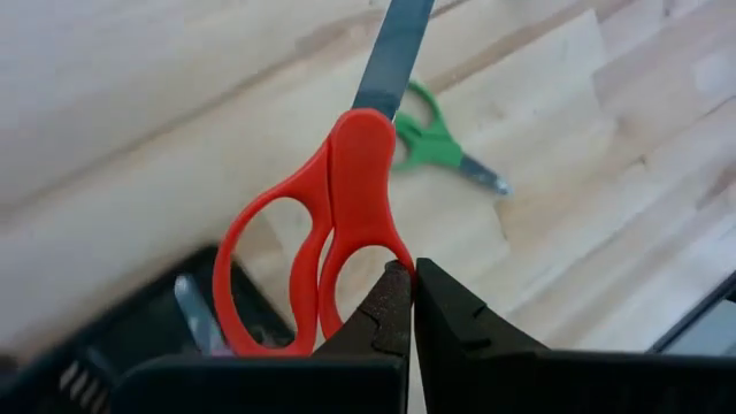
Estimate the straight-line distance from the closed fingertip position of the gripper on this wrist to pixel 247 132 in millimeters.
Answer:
140

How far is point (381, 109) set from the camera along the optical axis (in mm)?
97

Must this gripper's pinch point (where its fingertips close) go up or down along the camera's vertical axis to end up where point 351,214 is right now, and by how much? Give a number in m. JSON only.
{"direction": "up", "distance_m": 0.018}

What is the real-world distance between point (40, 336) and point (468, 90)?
282mm

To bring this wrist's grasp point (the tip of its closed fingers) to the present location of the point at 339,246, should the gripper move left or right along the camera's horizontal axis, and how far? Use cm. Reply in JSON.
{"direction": "left", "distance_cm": 1.9}

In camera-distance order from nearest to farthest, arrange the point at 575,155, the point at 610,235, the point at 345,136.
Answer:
the point at 345,136, the point at 575,155, the point at 610,235

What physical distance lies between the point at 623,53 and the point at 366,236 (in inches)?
12.16

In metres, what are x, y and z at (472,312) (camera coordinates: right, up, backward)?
(0.020, -0.020, -0.072)

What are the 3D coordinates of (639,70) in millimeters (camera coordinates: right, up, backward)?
(220, 115, -301)

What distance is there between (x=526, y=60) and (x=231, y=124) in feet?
0.670

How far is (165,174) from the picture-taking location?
19.5cm

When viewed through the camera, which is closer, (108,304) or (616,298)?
(108,304)

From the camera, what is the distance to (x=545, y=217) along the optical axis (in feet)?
0.952

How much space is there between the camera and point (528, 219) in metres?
0.284

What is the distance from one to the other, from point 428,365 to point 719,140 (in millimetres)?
428

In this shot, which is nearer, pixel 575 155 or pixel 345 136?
pixel 345 136

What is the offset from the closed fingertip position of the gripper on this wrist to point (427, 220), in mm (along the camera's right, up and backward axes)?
(28, 13, -144)

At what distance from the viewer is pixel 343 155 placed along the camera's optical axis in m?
0.095

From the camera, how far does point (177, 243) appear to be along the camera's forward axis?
7.96 inches

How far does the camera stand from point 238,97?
202mm

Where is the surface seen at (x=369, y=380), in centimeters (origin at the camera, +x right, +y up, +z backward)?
(0.0, -1.6, -3.5)

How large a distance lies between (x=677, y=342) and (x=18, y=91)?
54.4cm

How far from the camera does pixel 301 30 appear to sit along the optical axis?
208mm

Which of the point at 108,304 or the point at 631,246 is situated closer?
the point at 108,304

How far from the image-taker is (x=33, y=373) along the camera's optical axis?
0.567ft

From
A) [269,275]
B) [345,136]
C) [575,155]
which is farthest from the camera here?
[575,155]

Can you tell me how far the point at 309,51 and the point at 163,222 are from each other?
4.89 inches
